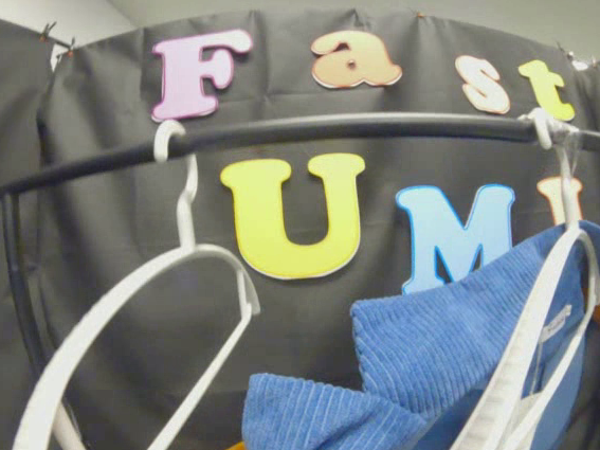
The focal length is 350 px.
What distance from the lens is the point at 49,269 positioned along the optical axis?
28.02 inches

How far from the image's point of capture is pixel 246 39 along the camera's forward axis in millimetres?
851

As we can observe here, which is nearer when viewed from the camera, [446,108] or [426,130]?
[426,130]

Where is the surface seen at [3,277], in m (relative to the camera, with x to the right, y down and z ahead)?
(-0.714, 0.118, 0.575)

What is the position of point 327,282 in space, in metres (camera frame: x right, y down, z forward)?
(0.064, 0.147, 0.761)

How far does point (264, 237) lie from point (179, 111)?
45.3cm

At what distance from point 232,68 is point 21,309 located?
844 mm

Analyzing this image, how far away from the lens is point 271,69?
0.851 meters

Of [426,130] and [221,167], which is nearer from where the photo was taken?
[426,130]

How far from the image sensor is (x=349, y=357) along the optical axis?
736 mm

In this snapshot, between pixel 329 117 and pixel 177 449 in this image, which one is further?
pixel 177 449

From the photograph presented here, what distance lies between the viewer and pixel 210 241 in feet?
2.577

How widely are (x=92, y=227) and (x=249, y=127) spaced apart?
0.734 meters

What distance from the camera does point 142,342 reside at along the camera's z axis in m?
0.683

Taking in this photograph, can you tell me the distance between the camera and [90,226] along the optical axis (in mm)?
744

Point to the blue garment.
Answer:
(435, 347)

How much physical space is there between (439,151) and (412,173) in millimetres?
117

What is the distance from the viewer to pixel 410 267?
802mm
